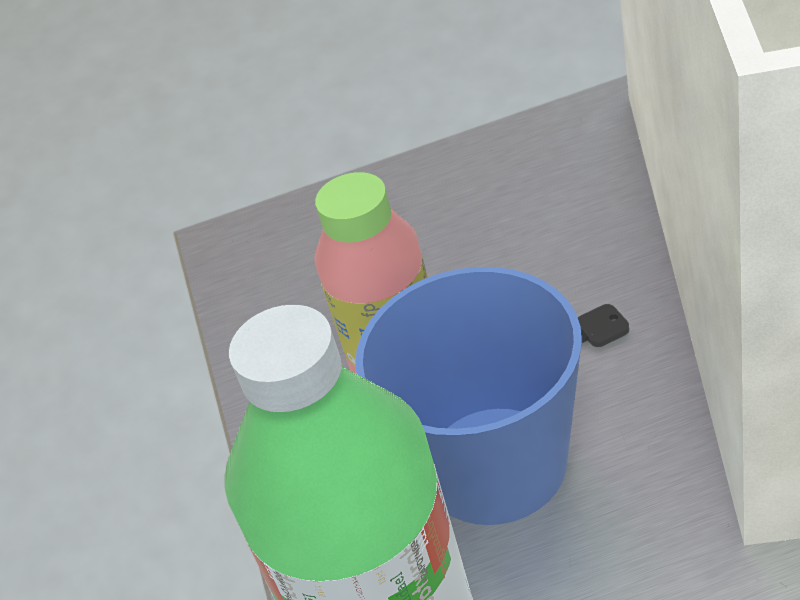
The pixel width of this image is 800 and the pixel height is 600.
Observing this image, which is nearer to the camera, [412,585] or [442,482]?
[412,585]

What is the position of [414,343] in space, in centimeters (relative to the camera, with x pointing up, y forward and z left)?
(-1.8, 52.5, -0.6)

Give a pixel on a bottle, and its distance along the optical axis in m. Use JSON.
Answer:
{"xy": [333, 473], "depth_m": 0.366}

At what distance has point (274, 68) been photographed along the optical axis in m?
2.35

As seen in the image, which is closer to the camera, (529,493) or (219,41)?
(529,493)

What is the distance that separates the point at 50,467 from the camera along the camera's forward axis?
1.73 meters

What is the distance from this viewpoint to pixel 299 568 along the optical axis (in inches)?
15.01

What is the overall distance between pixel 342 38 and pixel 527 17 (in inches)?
13.84

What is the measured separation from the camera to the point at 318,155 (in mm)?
2127

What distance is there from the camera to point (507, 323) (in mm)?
526

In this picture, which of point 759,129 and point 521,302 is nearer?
point 759,129

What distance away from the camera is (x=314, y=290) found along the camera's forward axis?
2.099ft

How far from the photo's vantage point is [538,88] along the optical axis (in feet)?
7.02

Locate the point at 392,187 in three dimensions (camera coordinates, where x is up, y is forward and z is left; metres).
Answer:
(0.062, 0.687, 0.004)

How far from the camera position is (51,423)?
70.67 inches

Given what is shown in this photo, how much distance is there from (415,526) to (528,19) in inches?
79.22

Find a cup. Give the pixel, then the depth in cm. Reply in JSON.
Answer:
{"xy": [480, 377], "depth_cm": 54.6}

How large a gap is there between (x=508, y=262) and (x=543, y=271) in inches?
0.77

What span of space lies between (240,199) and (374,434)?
1742mm
